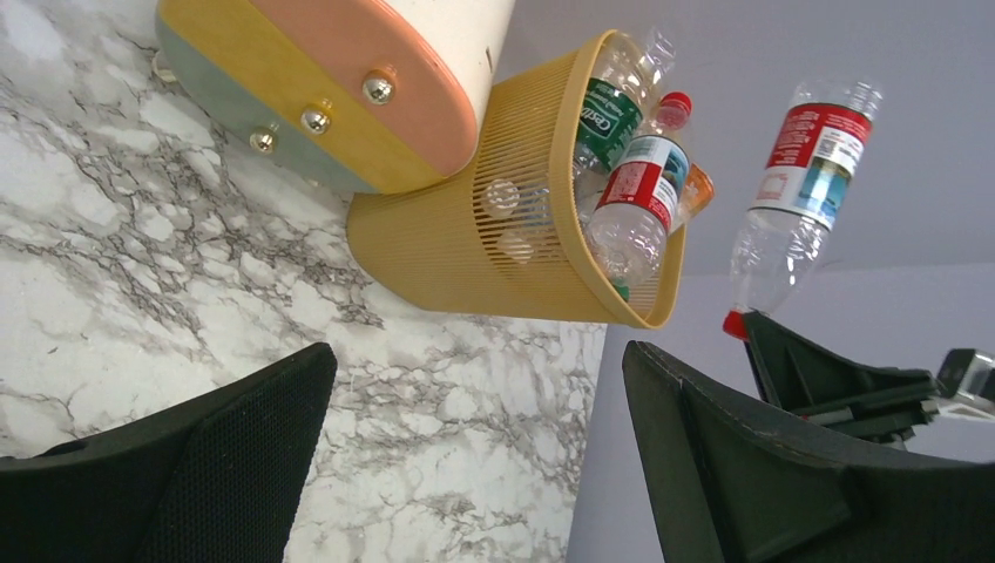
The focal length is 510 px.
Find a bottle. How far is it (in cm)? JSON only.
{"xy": [824, 135], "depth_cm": 39.2}
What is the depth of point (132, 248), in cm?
40.5
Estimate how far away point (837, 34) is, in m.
0.527
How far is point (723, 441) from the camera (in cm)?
8.6
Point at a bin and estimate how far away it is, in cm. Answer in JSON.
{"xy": [471, 245], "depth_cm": 45.7}
